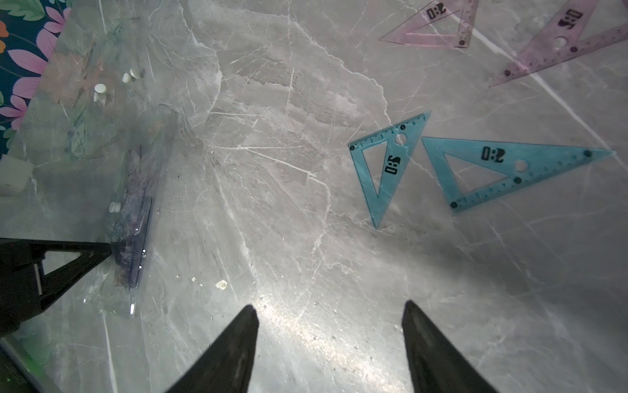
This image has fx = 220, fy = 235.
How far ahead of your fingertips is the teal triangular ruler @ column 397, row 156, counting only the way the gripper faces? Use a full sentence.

In the gripper's forward direction, the gap from the tips to the teal triangular ruler @ column 397, row 156 measures 0.129m.

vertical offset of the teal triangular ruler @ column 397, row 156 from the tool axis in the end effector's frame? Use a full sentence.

On the wrist cam picture, the teal triangular ruler @ column 397, row 156 is away from where the fingers aim, vertically, by 0.025m up.

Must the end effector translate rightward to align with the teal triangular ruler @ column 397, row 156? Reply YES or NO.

YES.

